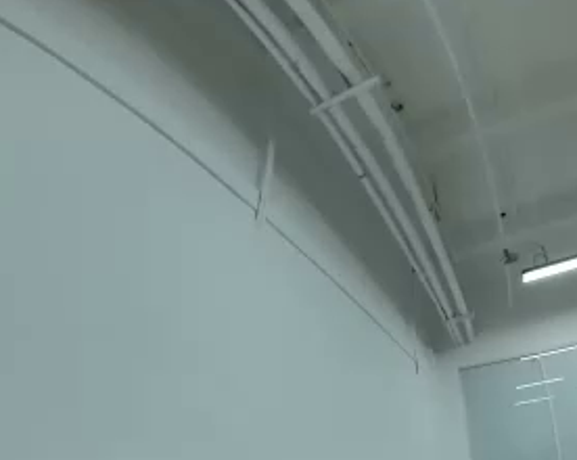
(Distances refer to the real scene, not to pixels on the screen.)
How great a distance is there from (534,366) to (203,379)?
3869 millimetres

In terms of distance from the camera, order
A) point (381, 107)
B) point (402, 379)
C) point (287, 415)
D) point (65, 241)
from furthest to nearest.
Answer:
1. point (402, 379)
2. point (381, 107)
3. point (287, 415)
4. point (65, 241)

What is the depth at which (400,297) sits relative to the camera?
9.315ft

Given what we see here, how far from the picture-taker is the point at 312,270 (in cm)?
157.7

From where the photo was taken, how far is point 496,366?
311.0 centimetres

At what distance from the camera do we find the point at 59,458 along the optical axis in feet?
1.31

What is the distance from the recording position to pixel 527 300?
10.966 ft

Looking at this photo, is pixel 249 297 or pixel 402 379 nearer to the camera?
pixel 249 297

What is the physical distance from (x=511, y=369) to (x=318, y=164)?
10.470 feet

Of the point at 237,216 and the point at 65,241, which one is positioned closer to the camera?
the point at 65,241

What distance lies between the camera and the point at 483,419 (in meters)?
2.81

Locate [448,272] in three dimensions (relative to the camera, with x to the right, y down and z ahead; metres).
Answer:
(1.337, 0.299, 2.492)

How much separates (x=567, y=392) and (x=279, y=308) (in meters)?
3.60

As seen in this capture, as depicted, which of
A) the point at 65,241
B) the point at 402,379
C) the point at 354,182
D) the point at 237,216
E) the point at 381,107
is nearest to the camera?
the point at 65,241

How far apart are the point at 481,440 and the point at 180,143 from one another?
3.95 meters

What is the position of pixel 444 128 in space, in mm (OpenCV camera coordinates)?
(1312, -928, 2679)

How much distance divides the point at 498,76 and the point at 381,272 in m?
1.82

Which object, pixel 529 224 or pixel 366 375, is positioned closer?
pixel 366 375

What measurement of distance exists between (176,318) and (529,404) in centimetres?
388.1

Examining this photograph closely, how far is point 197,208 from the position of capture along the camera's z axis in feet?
3.46

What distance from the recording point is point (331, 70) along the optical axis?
161.4 cm

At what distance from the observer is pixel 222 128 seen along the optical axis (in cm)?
139.0

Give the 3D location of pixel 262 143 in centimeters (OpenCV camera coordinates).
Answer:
(-12.9, -44.1, 165.6)
